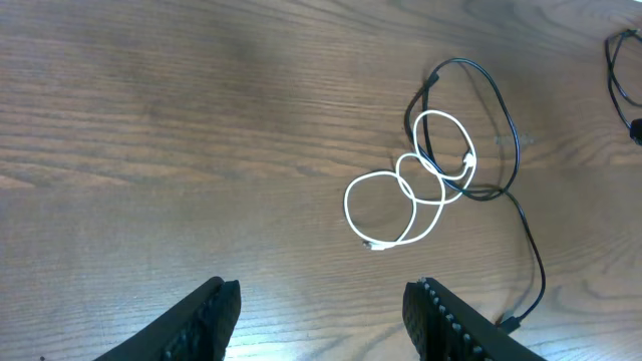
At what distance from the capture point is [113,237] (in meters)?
0.299

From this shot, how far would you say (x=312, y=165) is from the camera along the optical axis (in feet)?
1.237

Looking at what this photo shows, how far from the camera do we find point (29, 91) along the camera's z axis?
293 millimetres

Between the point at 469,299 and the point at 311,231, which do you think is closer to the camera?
the point at 311,231

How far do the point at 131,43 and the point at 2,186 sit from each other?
0.568 feet

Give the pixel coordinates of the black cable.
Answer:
(518, 151)

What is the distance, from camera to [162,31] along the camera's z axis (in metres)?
0.341

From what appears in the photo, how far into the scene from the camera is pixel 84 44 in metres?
0.314

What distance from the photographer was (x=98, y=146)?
30.6 centimetres

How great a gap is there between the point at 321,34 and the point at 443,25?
0.665 ft

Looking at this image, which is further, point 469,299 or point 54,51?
point 469,299

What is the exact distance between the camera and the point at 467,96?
47.8 cm

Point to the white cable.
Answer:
(347, 204)

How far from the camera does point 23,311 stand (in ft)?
0.883

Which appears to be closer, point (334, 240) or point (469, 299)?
point (334, 240)

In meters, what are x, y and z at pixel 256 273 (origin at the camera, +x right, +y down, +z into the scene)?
(-0.070, 0.096, 0.338)

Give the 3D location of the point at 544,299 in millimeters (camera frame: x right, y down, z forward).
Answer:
(322, 173, 470)

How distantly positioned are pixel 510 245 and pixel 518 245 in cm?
1.6

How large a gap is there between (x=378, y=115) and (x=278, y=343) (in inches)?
11.41
